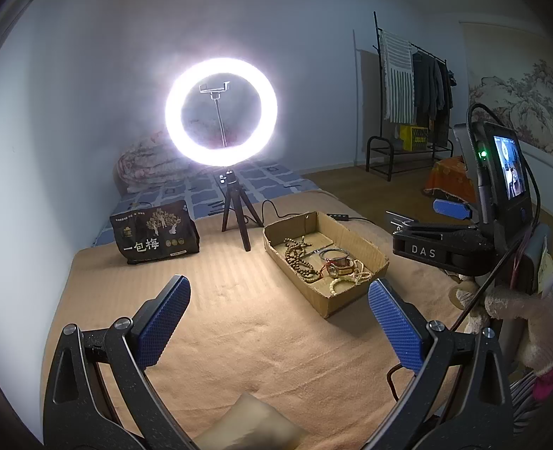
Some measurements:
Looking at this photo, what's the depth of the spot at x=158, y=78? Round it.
119 cm
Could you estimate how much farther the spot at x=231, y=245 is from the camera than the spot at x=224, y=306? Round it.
18 cm
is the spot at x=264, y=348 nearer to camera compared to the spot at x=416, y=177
Yes
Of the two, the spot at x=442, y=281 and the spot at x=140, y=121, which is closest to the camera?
The spot at x=442, y=281
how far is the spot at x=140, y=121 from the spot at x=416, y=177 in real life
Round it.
258 cm
